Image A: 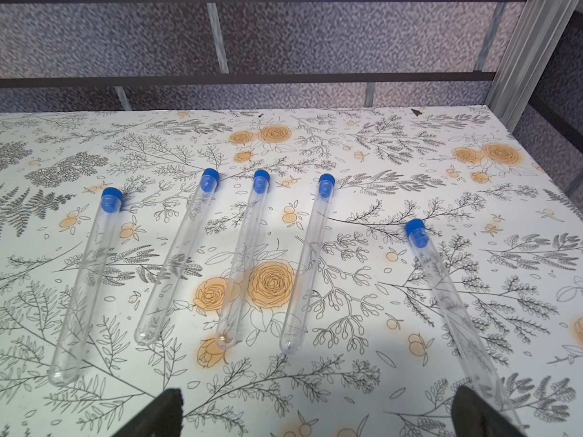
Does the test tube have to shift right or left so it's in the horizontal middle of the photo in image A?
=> Right.
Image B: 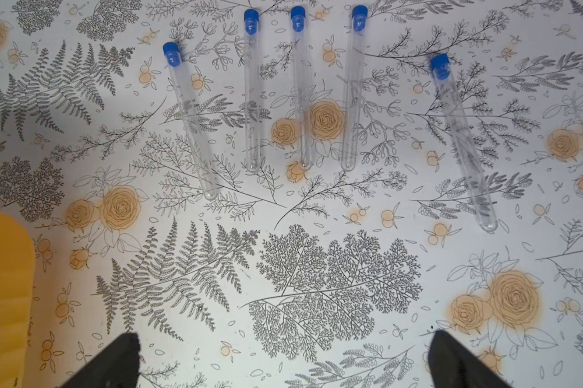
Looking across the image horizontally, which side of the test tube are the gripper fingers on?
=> Left.
